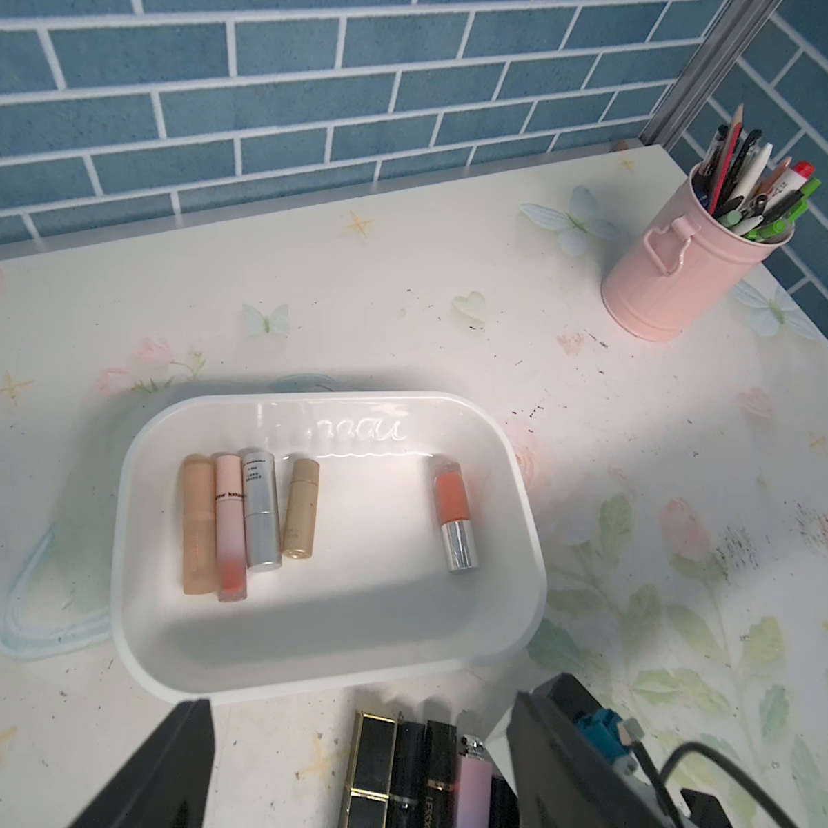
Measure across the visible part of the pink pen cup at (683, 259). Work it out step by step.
True span: about 8.5 cm
Opposite edges: (647, 230), (725, 293)
Apparent span = sqrt((725 - 647)^2 + (293 - 230)^2) = 100 px
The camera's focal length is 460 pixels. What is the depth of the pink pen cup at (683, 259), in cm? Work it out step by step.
Depth = focal length * true span / apparent span = 460 * 8.5 / 100 = 39.1 cm
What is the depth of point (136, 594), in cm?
26.3
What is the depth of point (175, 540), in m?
0.315
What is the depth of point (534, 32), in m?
0.449
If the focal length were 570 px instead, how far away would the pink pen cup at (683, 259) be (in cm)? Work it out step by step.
Depth = focal length * true span / apparent span = 570 * 8.5 / 100 = 48.5 cm
